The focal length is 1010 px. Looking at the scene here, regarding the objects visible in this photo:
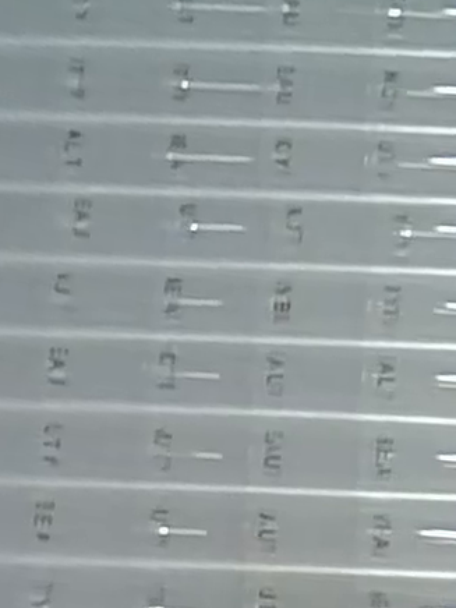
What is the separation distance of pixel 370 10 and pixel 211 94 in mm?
64

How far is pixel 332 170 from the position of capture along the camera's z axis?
36.5cm

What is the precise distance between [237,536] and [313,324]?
0.078 meters

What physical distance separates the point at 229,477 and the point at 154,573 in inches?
1.60

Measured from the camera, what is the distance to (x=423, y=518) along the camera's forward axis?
0.332m

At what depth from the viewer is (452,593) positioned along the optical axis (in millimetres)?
327

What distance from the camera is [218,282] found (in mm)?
356

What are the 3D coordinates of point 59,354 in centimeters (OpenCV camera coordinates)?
(-5.8, 1.8, 35.3)

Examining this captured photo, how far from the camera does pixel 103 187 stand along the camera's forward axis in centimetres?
36.9

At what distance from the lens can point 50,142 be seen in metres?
0.373

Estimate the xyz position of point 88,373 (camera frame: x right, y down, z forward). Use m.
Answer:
(-0.048, 0.024, 0.351)

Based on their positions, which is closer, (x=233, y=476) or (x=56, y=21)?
(x=233, y=476)

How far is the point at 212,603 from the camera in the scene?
33.0 cm

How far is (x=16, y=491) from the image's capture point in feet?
1.126

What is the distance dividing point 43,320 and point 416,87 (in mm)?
156

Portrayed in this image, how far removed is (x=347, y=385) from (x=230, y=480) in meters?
0.052

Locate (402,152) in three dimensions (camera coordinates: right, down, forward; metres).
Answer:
(0.063, -0.054, 0.365)

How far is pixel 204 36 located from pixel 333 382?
0.134m

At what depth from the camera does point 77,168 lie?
371mm
